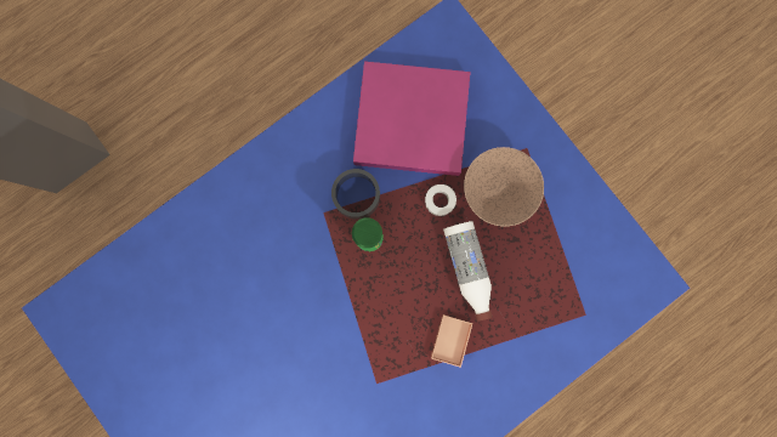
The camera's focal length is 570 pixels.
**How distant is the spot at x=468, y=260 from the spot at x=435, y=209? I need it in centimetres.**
12.0

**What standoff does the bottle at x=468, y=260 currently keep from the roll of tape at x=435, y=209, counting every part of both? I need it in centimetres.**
2.8

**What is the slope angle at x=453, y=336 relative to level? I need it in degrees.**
0

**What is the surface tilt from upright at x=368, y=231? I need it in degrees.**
90

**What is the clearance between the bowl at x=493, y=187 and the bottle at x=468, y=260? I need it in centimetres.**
2.1

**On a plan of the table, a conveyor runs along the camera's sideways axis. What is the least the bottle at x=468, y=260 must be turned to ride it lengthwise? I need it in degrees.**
75

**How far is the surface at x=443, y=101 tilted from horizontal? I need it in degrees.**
0

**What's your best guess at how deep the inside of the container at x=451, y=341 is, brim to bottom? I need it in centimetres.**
1.9

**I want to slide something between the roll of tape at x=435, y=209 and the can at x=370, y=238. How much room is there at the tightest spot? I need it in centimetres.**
10.0

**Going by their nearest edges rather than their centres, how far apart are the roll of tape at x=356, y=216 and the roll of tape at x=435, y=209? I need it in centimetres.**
8.8

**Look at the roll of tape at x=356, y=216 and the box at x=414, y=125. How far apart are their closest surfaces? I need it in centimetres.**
1.5

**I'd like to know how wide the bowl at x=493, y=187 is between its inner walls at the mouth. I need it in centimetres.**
14.4

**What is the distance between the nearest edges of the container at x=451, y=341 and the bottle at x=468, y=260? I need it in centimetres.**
1.0

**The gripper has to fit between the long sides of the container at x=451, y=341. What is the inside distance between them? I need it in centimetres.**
5.4

